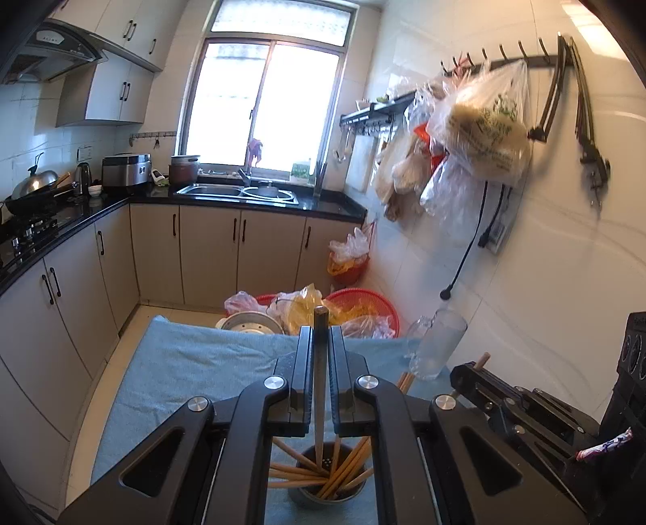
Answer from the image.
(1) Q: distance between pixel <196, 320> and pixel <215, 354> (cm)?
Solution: It comes to 118.3 centimeters.
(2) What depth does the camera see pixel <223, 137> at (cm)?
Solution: 162.3 centimeters, roughly.
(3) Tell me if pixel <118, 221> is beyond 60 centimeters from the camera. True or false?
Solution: true
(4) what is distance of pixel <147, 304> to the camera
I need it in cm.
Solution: It's about 142.8 centimeters away.
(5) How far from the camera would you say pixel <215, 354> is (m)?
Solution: It's 0.439 meters away.
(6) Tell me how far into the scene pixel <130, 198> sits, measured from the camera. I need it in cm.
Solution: Around 108.5 centimeters.
